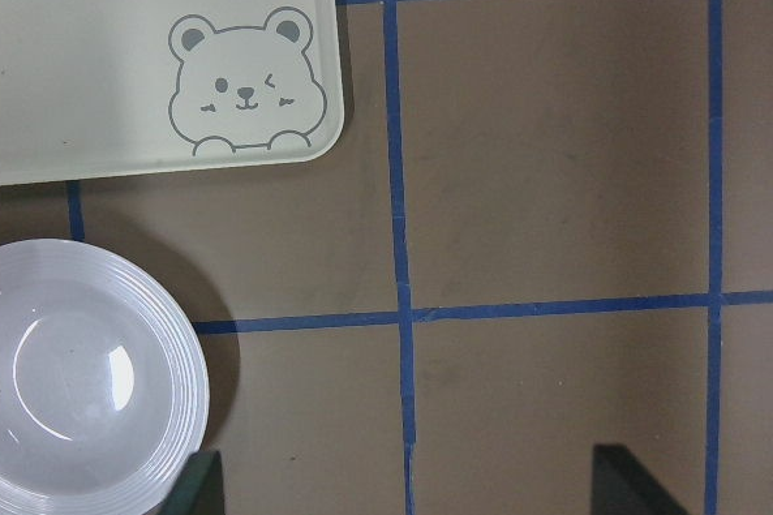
Question: What is the lateral distance, with direction, from the gripper tips to the tray near (104, 52)?
Answer: 19.8 centimetres left

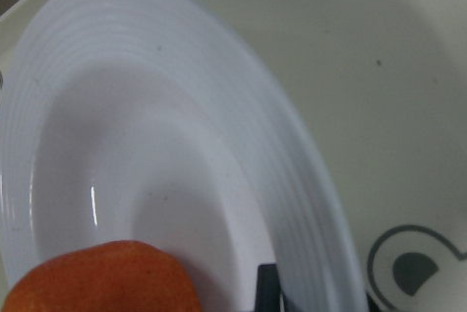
Question: What is the lateral distance, with direction, from the gripper tips to the plate near (146, 128)?
Answer: 7.0 centimetres left

